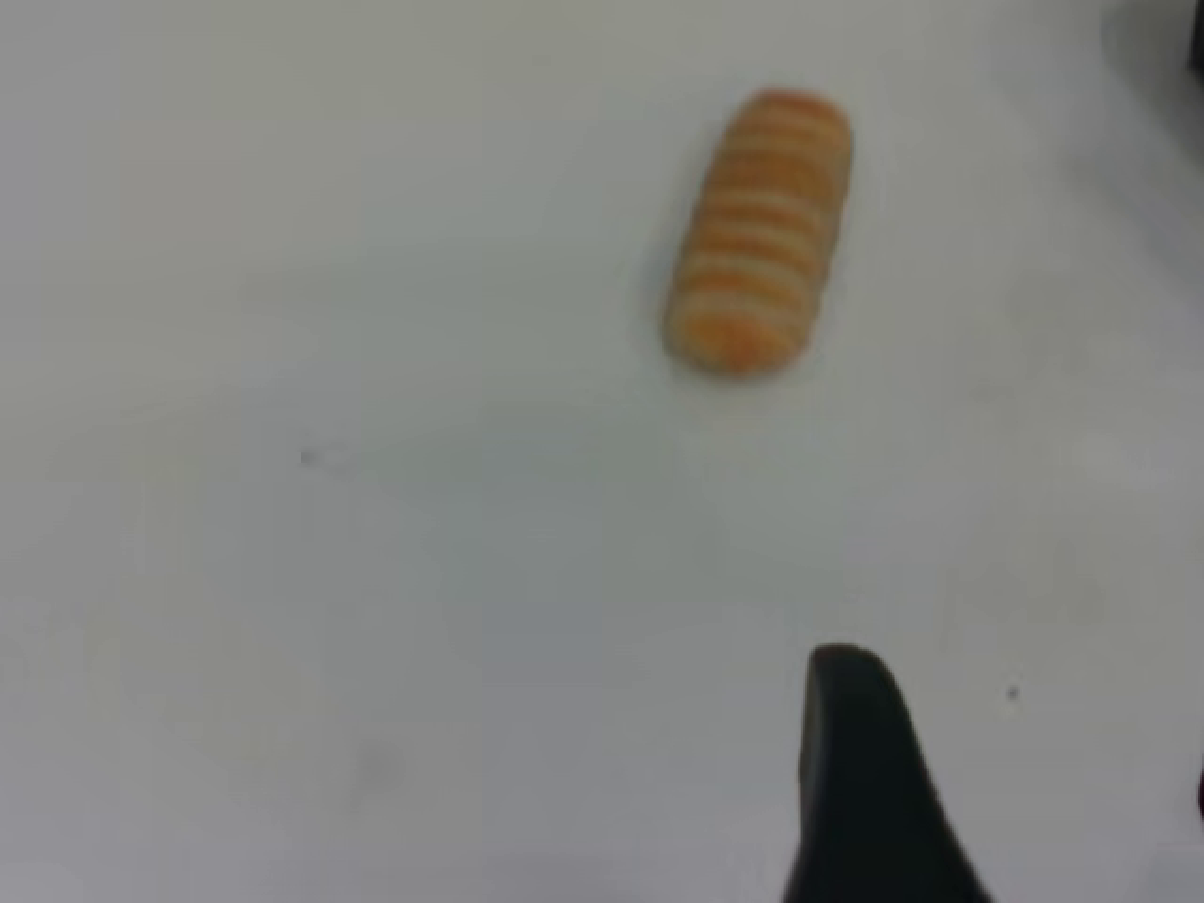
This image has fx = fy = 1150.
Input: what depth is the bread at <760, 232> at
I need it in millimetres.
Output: 491 millimetres or so.
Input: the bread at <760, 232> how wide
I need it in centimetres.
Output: Something like 6.4 centimetres.
